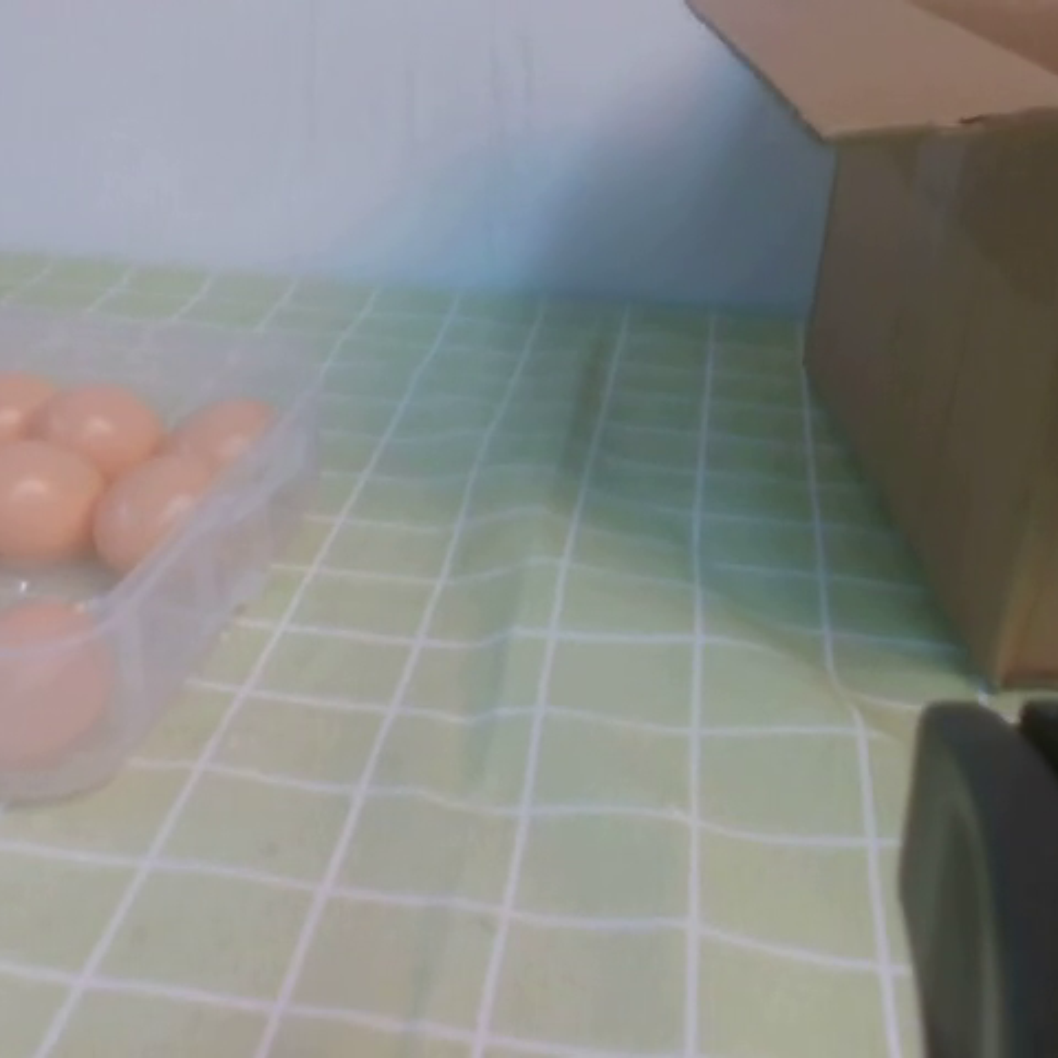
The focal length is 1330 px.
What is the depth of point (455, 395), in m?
0.600
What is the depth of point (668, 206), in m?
0.691
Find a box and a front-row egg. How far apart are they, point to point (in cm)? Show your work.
Box: pixel (1012, 347), depth ≈ 40.0 cm
Front-row egg: pixel (27, 494), depth ≈ 42.9 cm
Difference across the image ≈ 30.7 cm
Depth difference = 42.9 − 40.0 = 2.9 cm
Straight-line distance = √(difference across the image² + depth difference²) = √(30.7² + 2.9²) = 30.8 cm
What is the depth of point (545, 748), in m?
0.382
